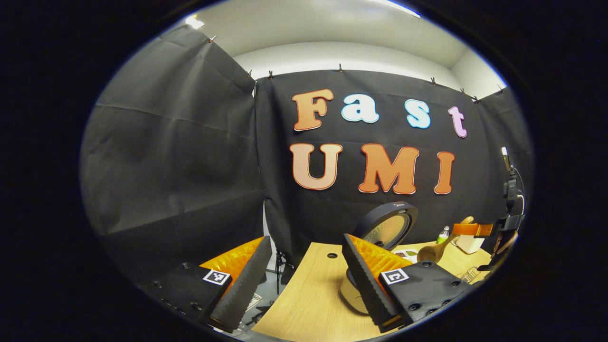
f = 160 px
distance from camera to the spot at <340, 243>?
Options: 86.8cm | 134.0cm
86.8cm

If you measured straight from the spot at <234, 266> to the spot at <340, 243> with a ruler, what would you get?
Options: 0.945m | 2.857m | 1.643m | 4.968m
0.945m

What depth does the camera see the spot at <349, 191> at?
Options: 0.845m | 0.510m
0.845m

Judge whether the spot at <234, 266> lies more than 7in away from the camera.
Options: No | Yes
No

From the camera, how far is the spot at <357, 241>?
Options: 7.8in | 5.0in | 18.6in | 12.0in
5.0in

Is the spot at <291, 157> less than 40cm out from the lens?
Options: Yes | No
No

